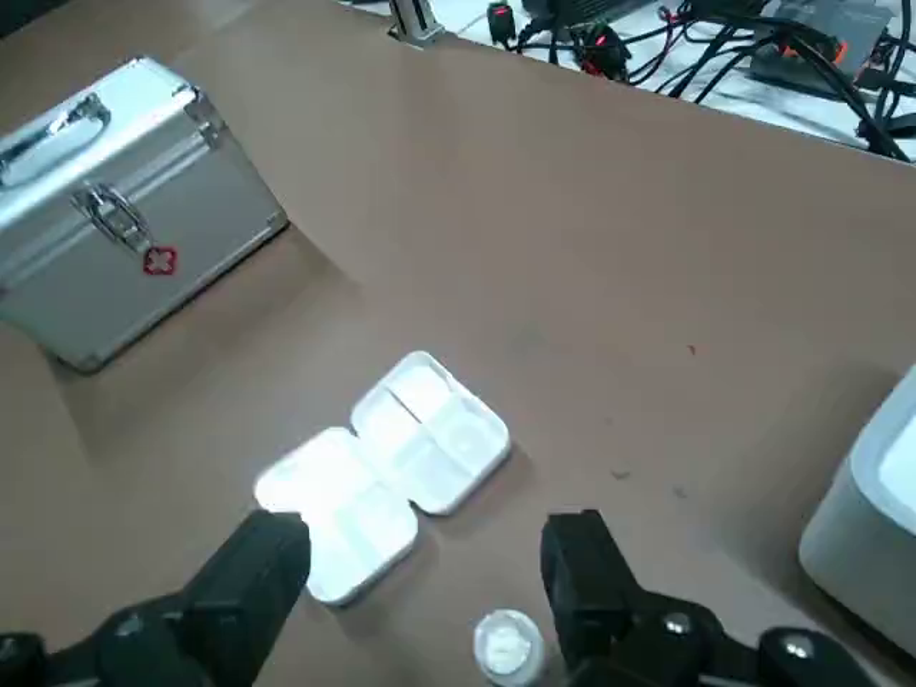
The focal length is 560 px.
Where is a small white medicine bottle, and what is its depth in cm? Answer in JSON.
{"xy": [504, 646], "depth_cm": 25.8}
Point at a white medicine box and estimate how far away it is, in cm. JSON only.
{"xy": [384, 474], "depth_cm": 36.5}
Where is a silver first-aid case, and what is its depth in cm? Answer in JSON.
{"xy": [122, 215], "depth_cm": 46.3}
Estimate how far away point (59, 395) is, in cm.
52.2
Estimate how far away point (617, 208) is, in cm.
47.0
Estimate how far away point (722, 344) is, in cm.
37.1
